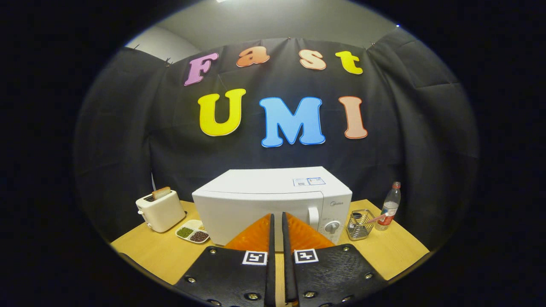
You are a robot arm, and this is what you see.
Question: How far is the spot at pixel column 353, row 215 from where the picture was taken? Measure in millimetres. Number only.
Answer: 403

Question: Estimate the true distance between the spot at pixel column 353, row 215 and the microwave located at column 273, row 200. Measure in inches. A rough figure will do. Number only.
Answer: 13

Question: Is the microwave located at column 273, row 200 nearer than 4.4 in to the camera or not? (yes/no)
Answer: No.

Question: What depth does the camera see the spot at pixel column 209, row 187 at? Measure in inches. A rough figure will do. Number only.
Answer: 14

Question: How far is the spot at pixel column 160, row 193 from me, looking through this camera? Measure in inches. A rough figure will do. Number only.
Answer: 16

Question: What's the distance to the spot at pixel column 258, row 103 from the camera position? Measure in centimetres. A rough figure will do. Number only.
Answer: 69

